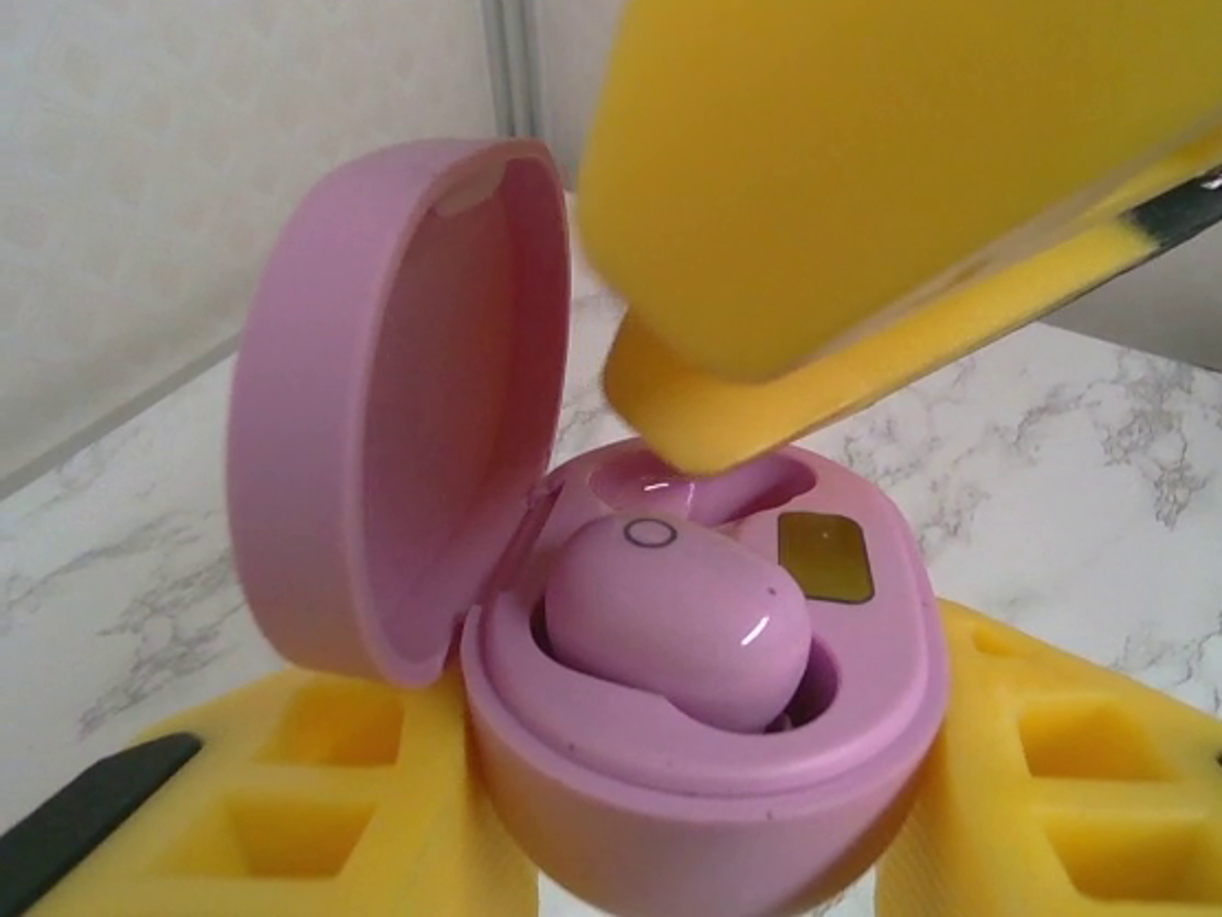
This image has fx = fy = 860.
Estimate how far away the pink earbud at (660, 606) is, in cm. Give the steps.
True size: about 2.0 cm
Edge pixels: (557, 563), (804, 666)
Size in pixels = sqrt((804 - 557)^2 + (666 - 563)^2) = 268 px
Distance from the camera = focal length * true size / size in pixels = 860 * 2.0 / 268 = 6.4 cm
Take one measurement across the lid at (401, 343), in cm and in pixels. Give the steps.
True size: about 3.8 cm
Edge pixels: (367, 675), (423, 141)
Size in pixels = sqrt((423 - 367)^2 + (675 - 141)^2) = 537 px
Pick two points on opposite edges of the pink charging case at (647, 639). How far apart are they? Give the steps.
True size: about 5.7 cm
Edge pixels: (272, 257), (870, 866)
Size in pixels = sqrt((870 - 272)^2 + (866 - 257)^2) = 854 px
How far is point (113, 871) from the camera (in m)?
0.05
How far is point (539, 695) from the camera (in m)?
0.06
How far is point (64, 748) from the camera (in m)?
0.37
